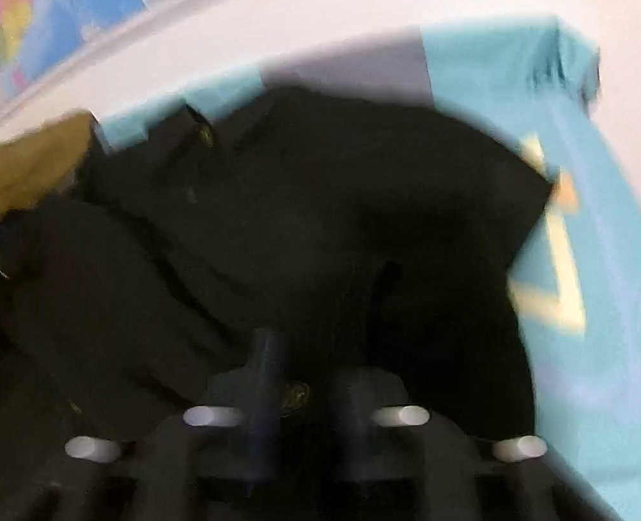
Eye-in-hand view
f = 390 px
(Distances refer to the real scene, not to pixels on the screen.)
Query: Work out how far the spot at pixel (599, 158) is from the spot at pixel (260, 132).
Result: I'd say 251 millimeters.
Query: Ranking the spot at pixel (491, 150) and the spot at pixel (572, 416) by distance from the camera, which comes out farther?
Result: I think the spot at pixel (491, 150).
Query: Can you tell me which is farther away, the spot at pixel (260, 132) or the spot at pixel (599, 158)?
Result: The spot at pixel (260, 132), it's more distant.
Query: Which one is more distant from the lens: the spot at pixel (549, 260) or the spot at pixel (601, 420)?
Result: The spot at pixel (549, 260) sits farther back.
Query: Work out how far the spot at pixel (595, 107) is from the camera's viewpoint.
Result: About 331 millimeters from the camera.
